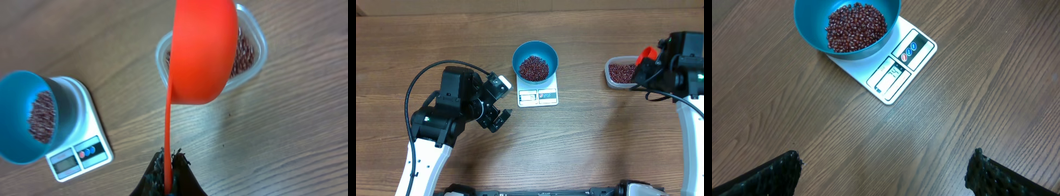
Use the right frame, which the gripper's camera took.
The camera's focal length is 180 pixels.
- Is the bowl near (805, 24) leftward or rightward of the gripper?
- Left
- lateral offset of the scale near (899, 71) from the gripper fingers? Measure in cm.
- 2.3 cm right
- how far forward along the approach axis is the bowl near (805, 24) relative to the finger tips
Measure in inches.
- 9.4 in
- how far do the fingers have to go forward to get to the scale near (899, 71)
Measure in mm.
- 247 mm
